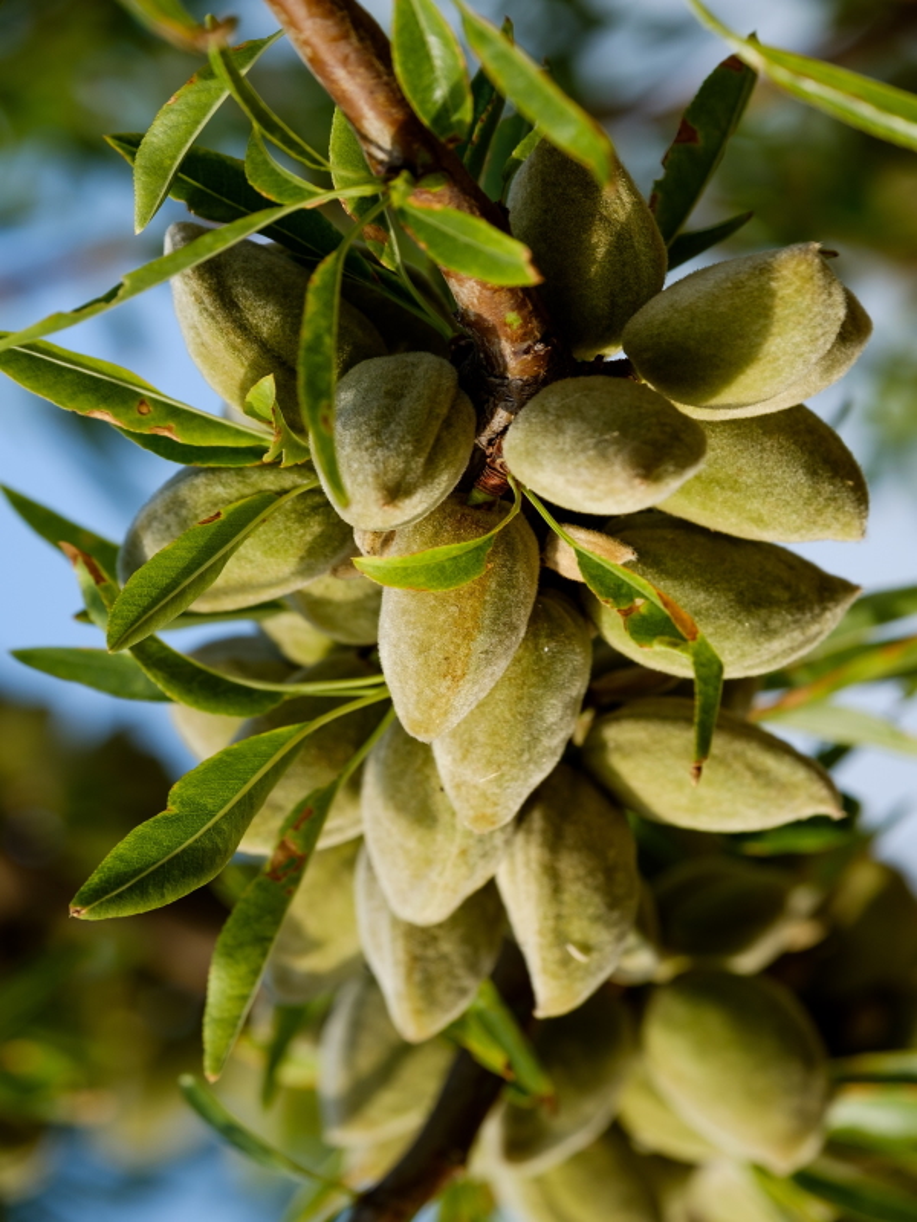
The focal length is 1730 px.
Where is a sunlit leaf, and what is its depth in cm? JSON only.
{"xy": [182, 130], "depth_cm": 21.8}
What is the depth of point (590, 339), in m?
0.233
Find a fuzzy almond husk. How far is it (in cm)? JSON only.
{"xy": [726, 779], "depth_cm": 24.6}
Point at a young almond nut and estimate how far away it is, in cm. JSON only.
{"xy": [728, 596], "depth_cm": 23.0}
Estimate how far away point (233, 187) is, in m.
0.239
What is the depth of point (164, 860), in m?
0.229
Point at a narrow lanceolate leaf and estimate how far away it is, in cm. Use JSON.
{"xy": [262, 920], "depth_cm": 25.0}
